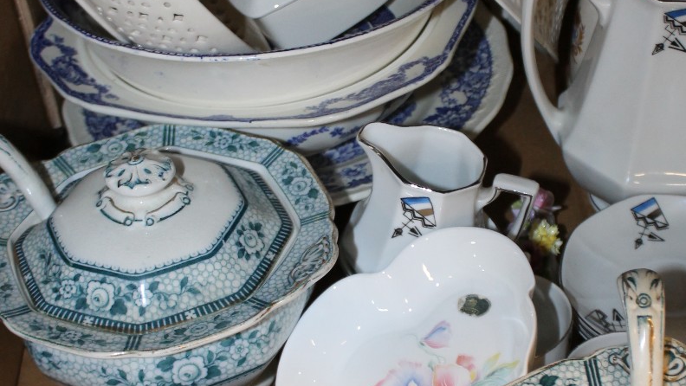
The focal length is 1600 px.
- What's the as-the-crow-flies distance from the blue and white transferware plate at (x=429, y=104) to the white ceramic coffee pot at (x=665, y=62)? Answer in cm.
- Roughly 16.2 cm
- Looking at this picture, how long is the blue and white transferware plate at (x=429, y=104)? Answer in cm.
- Roughly 25.6 cm
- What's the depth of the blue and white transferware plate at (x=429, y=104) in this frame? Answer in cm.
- Roughly 93.3 cm
